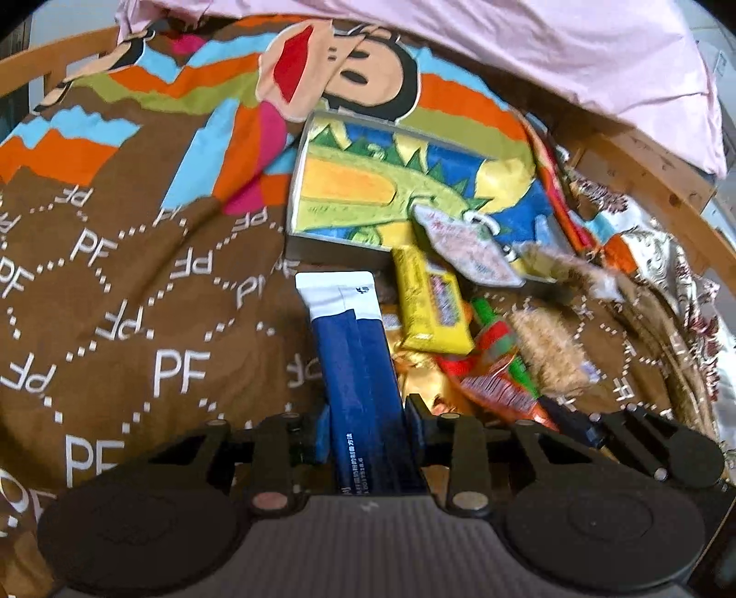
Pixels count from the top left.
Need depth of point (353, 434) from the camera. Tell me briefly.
0.130 m from the camera.

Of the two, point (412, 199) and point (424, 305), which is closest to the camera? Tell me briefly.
Point (424, 305) is closer to the camera.

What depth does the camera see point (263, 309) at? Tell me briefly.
It's about 0.227 m away.

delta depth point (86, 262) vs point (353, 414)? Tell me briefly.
It's 0.035 m deeper.

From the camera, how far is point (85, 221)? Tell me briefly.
0.183 m or so.

